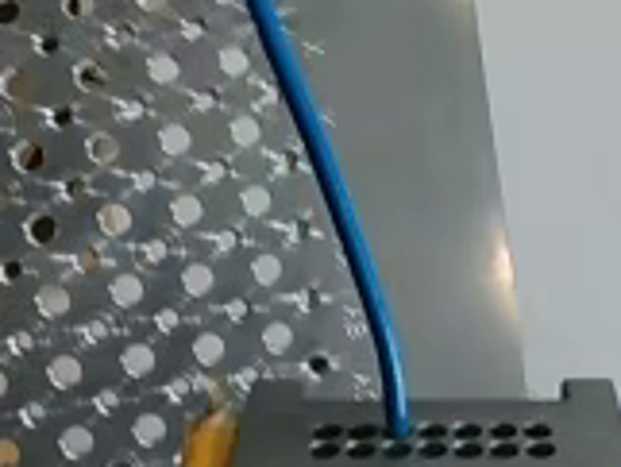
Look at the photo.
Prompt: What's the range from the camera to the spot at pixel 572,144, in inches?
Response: Roughly 14.9 in.

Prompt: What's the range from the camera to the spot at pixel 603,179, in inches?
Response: Roughly 14.9 in.

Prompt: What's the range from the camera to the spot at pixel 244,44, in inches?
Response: Roughly 13.2 in.

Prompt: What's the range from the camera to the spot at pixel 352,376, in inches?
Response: Roughly 13.3 in.

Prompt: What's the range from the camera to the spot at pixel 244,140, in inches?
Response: Roughly 13.3 in.

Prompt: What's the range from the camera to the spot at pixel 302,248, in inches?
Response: Roughly 13.3 in.

